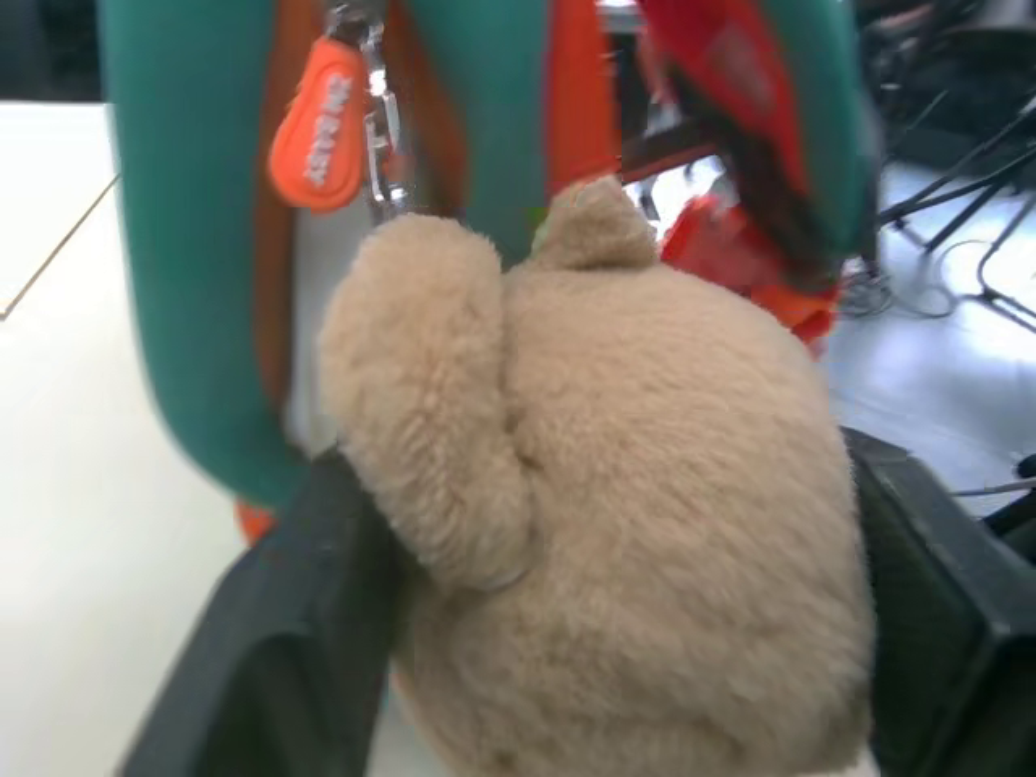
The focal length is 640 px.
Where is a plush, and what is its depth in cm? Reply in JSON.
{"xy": [649, 536], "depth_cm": 6.2}
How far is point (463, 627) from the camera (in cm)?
7.0
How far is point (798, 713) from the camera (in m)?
0.06
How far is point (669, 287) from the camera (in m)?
0.09
